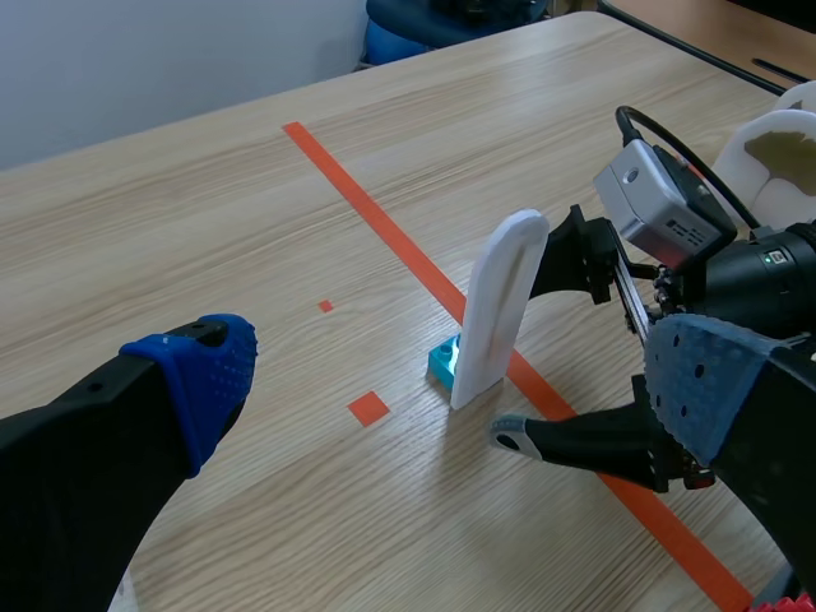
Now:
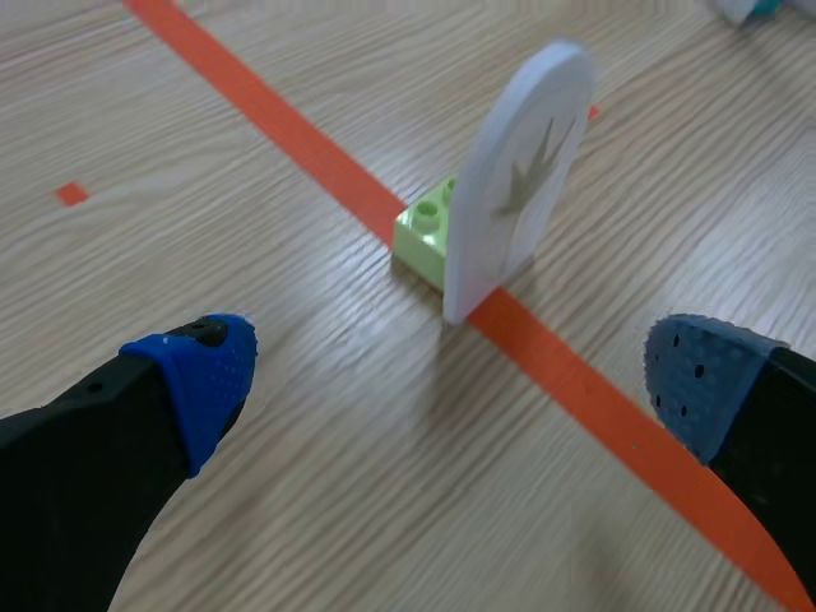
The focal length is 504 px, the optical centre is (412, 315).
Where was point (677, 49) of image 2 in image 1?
hidden
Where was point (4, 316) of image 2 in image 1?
[296, 362]
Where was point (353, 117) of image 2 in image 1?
[468, 277]
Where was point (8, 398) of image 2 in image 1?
[298, 400]
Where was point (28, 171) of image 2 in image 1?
[306, 292]
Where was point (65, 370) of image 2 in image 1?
[323, 391]
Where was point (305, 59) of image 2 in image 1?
[444, 242]
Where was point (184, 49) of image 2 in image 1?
[381, 232]
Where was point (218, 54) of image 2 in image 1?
[398, 236]
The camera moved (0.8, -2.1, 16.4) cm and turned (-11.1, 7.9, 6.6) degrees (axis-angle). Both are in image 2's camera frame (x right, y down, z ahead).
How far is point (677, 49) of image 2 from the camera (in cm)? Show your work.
In image 1: hidden, so can't triangulate
Depth ≈ 25.4 cm
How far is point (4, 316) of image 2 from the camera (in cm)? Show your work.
In image 1: (296, 362)
Lens distortion: small
With the camera's turn undone = (296, 362) rotated by (11.1, -7.9, -6.6) degrees = (221, 282)
Parallax in x = 221 - 4 = 217 px
Pixels from centre = 221 - 412 = -191 px
Depth = (focal length × move right - pixels from centre × move ahead) / parallax = (504 × 0.8 - (-191) × 16.4) / 217 = (403.2 - (-3132.4)) / 217 = 3535.6 / 217 = 16.3 cm
